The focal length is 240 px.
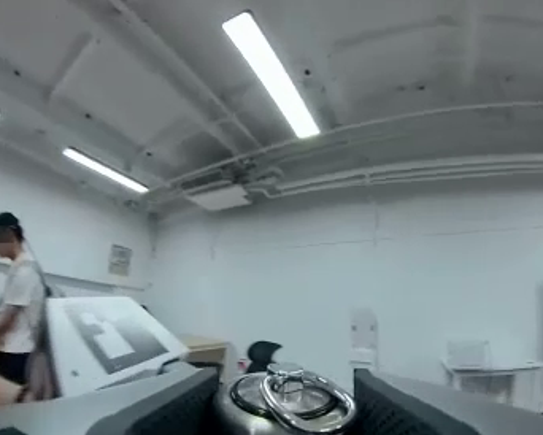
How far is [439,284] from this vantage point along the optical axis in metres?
2.13

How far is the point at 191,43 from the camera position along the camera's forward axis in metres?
2.13

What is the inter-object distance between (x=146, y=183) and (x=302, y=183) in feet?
9.27

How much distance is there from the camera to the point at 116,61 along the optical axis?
2.18 metres

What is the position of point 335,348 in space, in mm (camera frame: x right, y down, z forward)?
(722, 1467, 2385)

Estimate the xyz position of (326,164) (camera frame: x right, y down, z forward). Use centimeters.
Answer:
(74.0, -73.9, 323.8)

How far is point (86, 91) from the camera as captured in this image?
246.8cm

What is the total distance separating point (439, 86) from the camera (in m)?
2.30

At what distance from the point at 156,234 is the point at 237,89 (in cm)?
353.9

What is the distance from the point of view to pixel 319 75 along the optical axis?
2260 mm

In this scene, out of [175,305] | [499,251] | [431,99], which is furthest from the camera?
[175,305]

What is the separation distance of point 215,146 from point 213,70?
3.817 ft

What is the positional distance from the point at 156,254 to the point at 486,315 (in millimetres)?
5408

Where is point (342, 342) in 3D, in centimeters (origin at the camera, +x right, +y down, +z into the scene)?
(79.1, 138.8, 238.4)

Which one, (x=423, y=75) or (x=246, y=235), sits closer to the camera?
(x=423, y=75)

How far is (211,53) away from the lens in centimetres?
222.9

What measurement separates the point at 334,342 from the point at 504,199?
2608 millimetres

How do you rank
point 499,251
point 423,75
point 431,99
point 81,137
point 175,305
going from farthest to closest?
point 175,305
point 81,137
point 431,99
point 423,75
point 499,251

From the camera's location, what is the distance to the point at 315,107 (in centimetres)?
278.8

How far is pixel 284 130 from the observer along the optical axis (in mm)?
3183

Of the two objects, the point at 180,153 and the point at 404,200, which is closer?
the point at 404,200

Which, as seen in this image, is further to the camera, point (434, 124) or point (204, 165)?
point (204, 165)

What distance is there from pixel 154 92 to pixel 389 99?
2.76 metres
